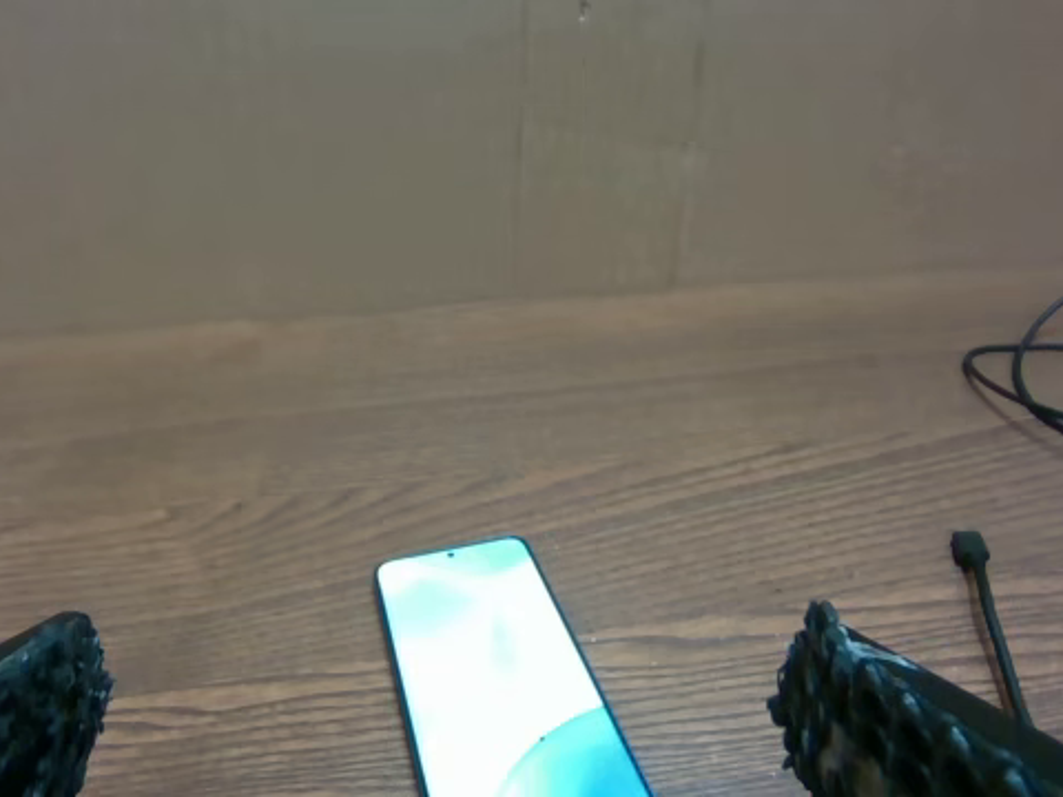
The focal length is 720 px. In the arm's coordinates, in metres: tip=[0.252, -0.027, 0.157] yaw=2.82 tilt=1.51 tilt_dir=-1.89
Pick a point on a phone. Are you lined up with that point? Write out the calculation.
Phone: at (510, 722)
Going straight down, the gripper lands: below the image
Gap right in the image ≈ 0.020 m
Gap up in the image ≈ 0.107 m
Image right, in the arm's axes = (cos(yaw), sin(yaw)) = (cos(2.82), sin(2.82)) = (-0.949, 0.316)
Image up, in the arm's axes = (-sin(yaw), cos(yaw)) = (-0.316, -0.949)
Move = gap right × image right + gap up × image up = 0.020 × (-0.949, 0.316) + 0.107 × (-0.316, -0.949) = (-0.053, -0.095) m
Target = tip + move = (0.252, -0.027) + (-0.053, -0.095) = (0.199, -0.122) m
Distance to move = √((-0.053)² + (-0.095)²) = 0.109 m
Lined up (within 0.02 m)? 0.109 ≥ 0.02, so no
